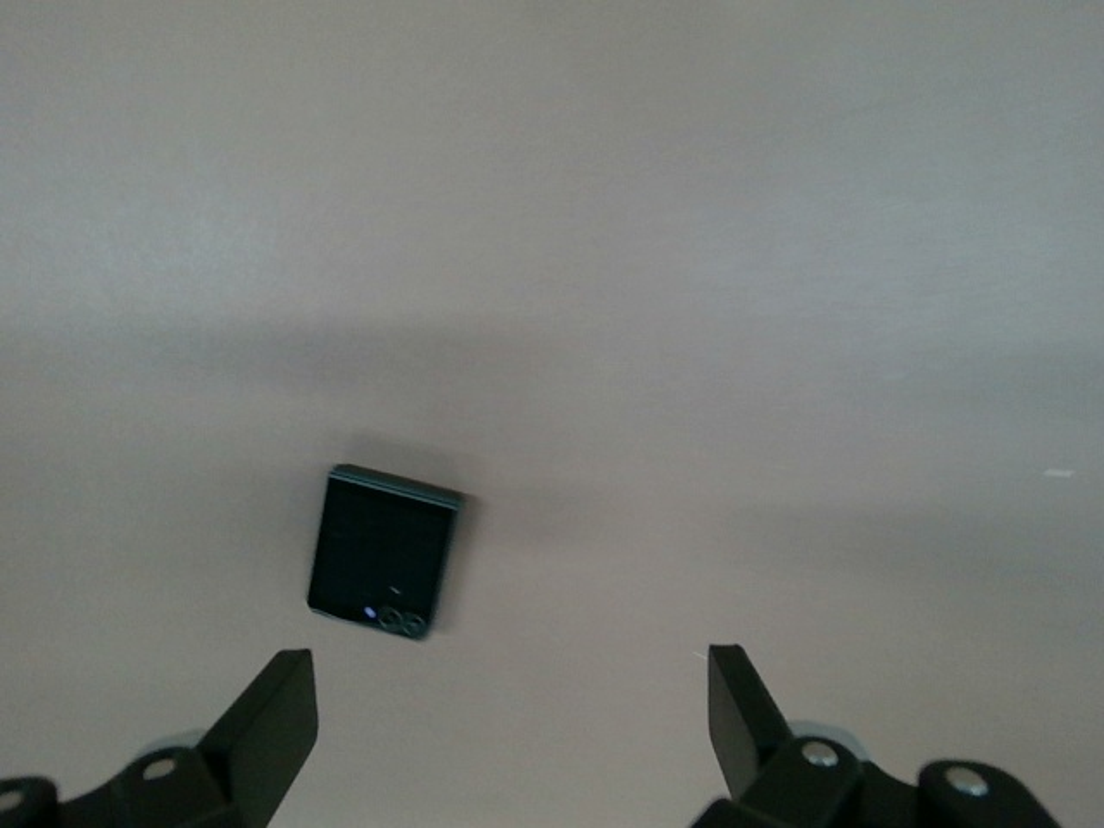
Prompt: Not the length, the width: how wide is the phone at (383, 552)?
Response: ~7.2 cm

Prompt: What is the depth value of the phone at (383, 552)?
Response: ~35.5 cm

